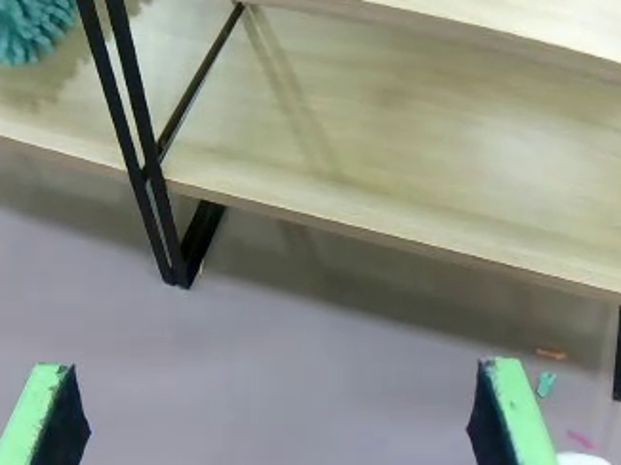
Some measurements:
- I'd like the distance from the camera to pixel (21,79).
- 52 cm
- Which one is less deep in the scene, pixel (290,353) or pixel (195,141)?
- pixel (195,141)
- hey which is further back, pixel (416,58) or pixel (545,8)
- pixel (416,58)
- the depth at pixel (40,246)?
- 62 cm
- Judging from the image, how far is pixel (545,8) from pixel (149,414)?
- 42 cm
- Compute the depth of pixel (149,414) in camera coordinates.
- 54 cm
